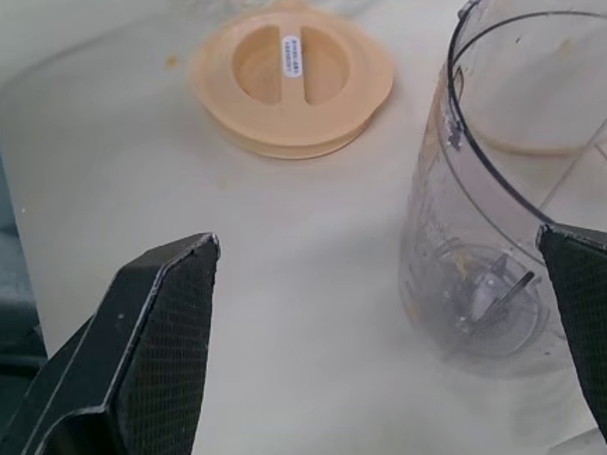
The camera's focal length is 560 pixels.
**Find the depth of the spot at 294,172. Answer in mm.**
The depth at the spot at 294,172 is 361 mm.

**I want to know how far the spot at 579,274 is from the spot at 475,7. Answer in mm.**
The direct distance between the spot at 579,274 and the spot at 475,7 works out to 124 mm.

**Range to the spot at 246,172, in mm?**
The camera is separated from the spot at 246,172 by 359 mm.

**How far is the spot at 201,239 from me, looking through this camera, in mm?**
The depth of the spot at 201,239 is 99 mm.

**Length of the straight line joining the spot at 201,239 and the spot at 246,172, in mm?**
A string stretched from the spot at 201,239 to the spot at 246,172 would measure 263 mm.

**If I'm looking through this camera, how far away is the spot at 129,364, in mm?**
The z-distance from the camera to the spot at 129,364 is 62 mm.

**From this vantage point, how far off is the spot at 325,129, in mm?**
The estimated depth of the spot at 325,129 from the camera is 356 mm.

